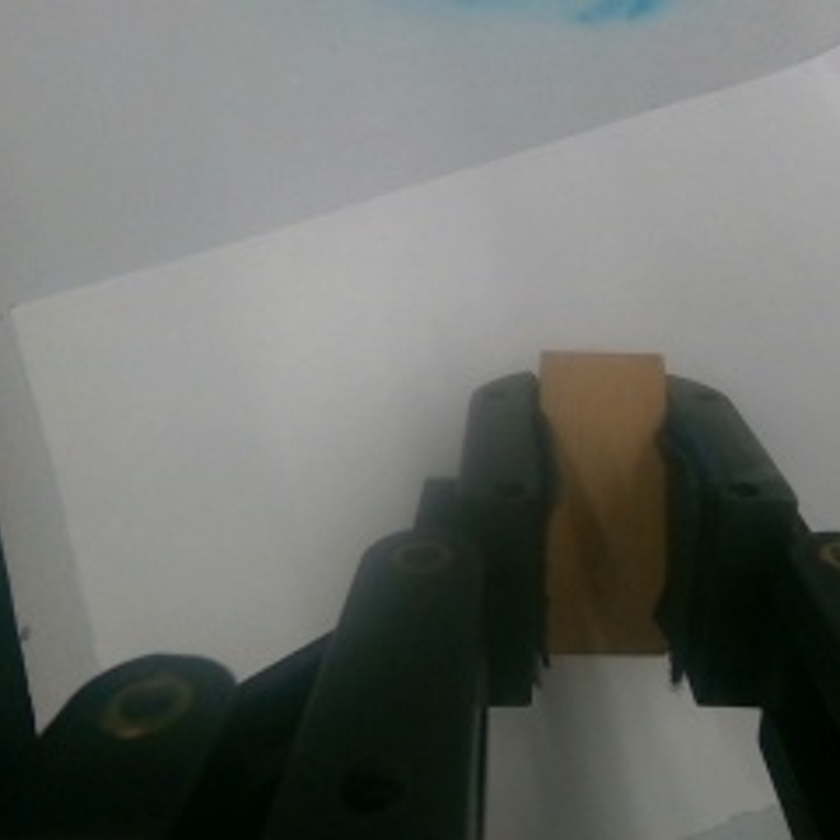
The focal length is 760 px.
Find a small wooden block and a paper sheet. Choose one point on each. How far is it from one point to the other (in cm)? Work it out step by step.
Small wooden block: at (600, 390), depth ≈ 9.2 cm
Paper sheet: at (750, 236), depth ≈ 11.9 cm
Difference in the image plane ≈ 3.6 cm
Depth difference = 11.9 - 9.2 = 2.7 cm
Straight-line distance = √(difference in the image plane² + depth difference²) = √(3.6² + 2.7²) = 4.5 cm
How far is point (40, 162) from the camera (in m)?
0.118
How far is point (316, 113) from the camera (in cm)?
12.1
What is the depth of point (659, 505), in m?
0.089
